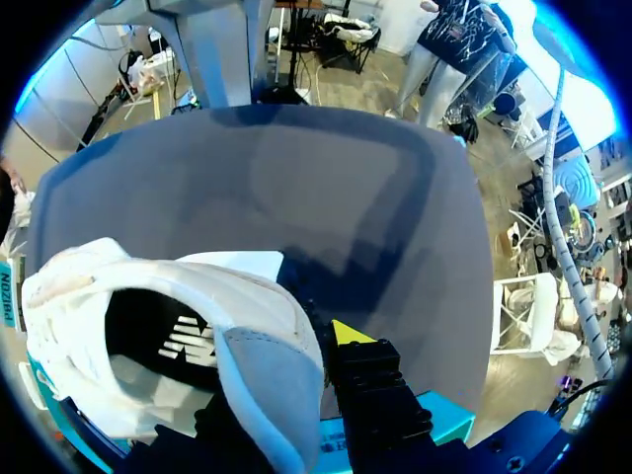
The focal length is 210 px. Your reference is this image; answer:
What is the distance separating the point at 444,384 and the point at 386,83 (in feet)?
7.712

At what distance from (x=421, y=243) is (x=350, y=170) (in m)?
0.199

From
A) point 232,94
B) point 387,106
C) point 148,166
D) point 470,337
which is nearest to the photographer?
point 148,166

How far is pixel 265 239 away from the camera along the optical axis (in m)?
0.327

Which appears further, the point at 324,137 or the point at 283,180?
the point at 324,137

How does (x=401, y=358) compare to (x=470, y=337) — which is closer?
(x=401, y=358)

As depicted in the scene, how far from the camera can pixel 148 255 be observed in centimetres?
28.7

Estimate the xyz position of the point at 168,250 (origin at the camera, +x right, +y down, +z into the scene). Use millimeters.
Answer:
(-251, 15, 296)

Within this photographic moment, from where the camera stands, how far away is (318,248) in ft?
1.109

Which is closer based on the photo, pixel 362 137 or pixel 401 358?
pixel 401 358

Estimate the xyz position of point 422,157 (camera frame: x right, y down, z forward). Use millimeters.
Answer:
(256, -200, 420)

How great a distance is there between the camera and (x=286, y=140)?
1.212ft

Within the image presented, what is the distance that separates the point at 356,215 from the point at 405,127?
293 mm

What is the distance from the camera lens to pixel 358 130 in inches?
15.84

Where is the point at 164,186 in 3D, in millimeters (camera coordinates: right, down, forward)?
(-286, -107, 314)

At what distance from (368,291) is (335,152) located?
0.876ft

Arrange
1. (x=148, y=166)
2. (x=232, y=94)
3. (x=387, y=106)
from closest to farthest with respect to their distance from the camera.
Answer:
(x=148, y=166) < (x=232, y=94) < (x=387, y=106)

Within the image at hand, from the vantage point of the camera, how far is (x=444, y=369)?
0.329m

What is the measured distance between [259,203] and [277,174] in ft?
0.212

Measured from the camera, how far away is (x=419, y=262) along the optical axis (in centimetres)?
36.4

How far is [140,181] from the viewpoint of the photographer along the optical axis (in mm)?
306

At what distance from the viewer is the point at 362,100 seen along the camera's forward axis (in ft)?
4.744

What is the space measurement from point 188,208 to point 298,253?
0.692 ft
